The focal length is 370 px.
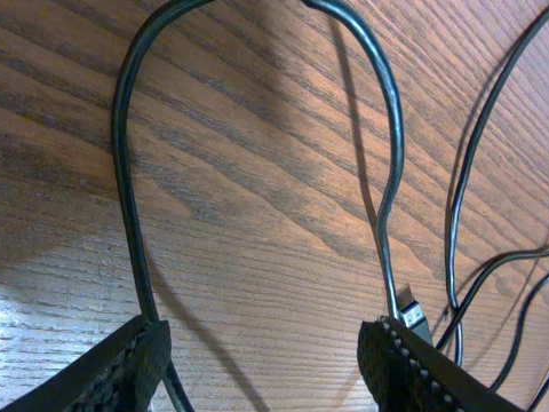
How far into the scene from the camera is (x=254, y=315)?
0.16m

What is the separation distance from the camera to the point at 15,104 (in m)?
0.10

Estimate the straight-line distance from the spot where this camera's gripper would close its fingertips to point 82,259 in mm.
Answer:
67

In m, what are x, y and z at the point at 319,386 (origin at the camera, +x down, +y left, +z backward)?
(0.096, -0.024, -0.197)

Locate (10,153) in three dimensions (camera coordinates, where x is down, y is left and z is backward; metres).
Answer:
(-0.015, 0.076, -0.104)

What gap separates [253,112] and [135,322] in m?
0.09

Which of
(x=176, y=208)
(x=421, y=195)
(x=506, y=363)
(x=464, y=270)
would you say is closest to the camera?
(x=176, y=208)

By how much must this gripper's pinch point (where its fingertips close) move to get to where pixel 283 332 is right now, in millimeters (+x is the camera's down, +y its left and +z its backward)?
(26, -7, -79)

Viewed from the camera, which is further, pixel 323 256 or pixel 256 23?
pixel 323 256

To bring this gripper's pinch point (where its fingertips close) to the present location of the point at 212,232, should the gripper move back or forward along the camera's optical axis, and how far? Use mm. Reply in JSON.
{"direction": "forward", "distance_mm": 48}

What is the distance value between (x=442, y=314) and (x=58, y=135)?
23.9 centimetres

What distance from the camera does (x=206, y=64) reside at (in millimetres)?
128

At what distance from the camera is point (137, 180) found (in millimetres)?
124

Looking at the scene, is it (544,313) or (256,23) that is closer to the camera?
(256,23)

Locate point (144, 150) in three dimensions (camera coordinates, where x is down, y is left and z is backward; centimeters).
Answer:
(-1.9, 4.4, -12.3)

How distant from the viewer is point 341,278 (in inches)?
7.37

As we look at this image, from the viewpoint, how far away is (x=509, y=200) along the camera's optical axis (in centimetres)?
25.8

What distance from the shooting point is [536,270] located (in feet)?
1.00

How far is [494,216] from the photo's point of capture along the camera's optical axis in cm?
25.2

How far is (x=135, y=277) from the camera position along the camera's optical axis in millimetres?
131

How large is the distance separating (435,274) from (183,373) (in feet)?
0.53

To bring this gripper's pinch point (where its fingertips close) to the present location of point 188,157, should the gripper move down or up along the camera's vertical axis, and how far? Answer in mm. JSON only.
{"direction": "up", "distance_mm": 51}

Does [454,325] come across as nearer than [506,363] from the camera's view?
Yes

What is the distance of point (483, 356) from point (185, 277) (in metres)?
0.26

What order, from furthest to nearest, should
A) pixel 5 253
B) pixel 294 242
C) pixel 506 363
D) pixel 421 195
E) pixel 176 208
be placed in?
pixel 506 363, pixel 421 195, pixel 294 242, pixel 176 208, pixel 5 253

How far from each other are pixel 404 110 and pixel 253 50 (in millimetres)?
87

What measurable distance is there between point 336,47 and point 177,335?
134mm
